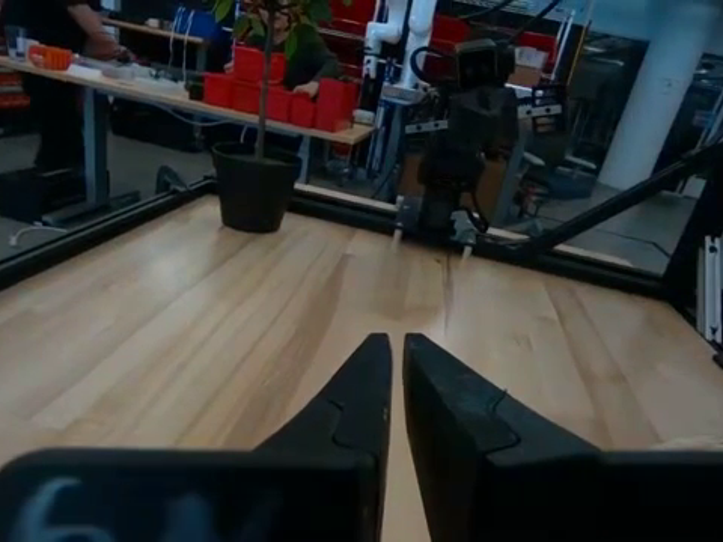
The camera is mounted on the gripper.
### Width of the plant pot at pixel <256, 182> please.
About 96 millimeters

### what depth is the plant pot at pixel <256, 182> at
About 624 millimeters

